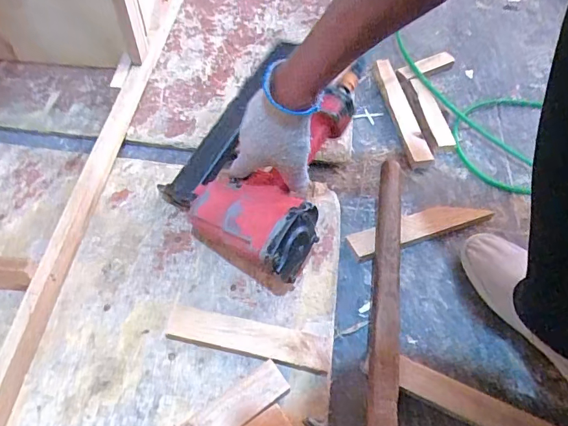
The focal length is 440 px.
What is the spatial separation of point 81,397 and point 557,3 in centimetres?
118.5

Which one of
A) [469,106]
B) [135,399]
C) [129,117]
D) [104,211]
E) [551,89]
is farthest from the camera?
[469,106]

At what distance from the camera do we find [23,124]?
70.8 centimetres

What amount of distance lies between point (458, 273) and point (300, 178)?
0.255m

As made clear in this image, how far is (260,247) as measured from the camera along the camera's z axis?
0.482m

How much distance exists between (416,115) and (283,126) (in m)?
0.360

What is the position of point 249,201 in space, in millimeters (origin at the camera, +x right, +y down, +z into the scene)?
(-42, -14, 531)

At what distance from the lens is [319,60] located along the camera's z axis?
0.453 m

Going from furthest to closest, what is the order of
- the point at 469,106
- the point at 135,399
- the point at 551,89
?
1. the point at 469,106
2. the point at 135,399
3. the point at 551,89

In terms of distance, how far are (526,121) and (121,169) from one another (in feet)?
2.222

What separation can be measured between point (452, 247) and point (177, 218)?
383 millimetres

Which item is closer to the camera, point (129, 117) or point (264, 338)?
point (264, 338)

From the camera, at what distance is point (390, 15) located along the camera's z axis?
388mm

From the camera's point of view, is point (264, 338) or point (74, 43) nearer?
point (264, 338)

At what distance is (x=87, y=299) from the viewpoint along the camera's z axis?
533mm

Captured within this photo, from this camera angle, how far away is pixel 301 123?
457 millimetres

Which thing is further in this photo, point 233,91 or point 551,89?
point 233,91

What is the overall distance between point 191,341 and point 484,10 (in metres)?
0.919

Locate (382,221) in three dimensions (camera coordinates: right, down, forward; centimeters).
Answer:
(13.1, 1.2, 58.8)

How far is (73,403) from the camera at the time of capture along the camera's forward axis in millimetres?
468

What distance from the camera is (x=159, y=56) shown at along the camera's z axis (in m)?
0.798

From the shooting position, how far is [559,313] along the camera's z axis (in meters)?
0.419

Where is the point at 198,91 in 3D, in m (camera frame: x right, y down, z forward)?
(-0.149, -0.209, 0.763)
